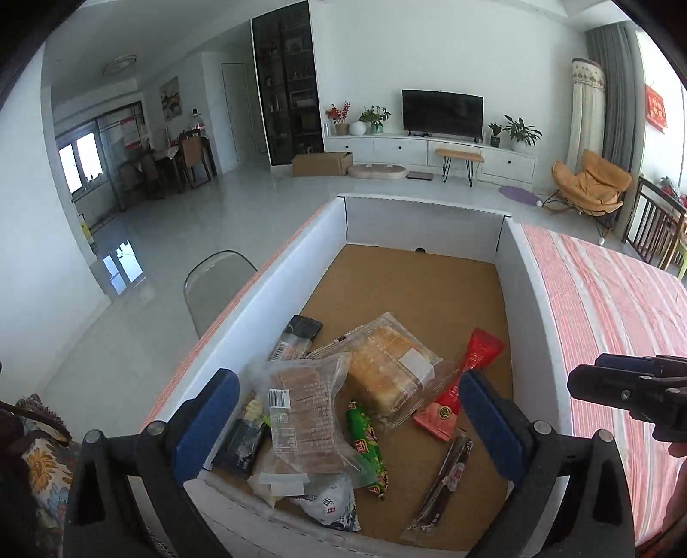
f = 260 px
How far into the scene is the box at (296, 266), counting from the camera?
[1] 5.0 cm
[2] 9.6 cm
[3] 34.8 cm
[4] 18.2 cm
3

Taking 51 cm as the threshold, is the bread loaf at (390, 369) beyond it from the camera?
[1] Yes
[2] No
2

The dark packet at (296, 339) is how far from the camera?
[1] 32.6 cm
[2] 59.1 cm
1

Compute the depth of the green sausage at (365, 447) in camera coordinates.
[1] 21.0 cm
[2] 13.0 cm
1

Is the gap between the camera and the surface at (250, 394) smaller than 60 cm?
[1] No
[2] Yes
2

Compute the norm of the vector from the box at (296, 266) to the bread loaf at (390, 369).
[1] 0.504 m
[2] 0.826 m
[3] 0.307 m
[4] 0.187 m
4

